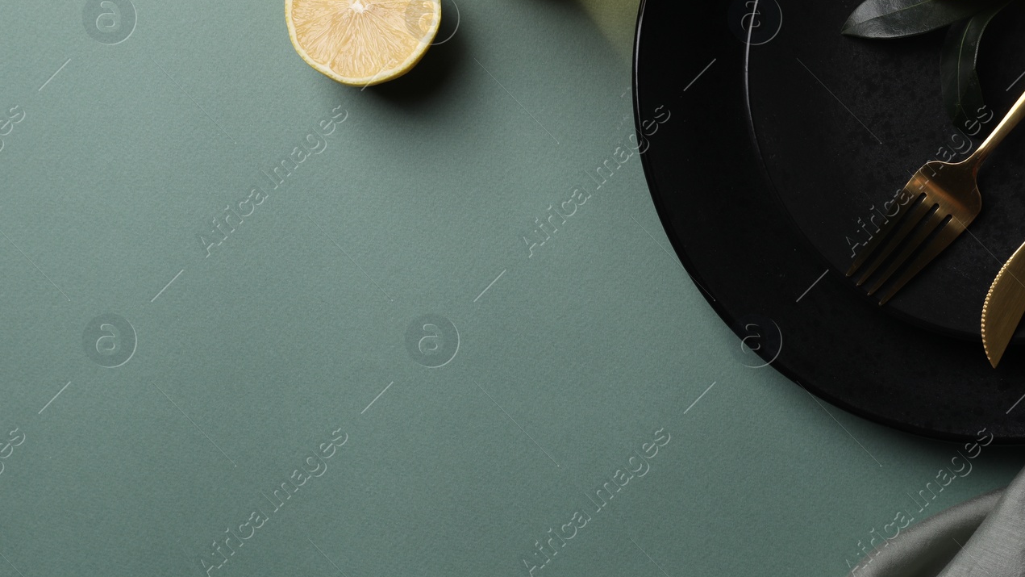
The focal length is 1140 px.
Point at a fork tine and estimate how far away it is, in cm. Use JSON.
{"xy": [894, 235], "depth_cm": 45.2}
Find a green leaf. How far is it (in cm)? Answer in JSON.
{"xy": [922, 9], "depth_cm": 45.0}
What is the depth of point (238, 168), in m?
0.52
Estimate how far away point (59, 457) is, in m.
0.52
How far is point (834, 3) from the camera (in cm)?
46.4
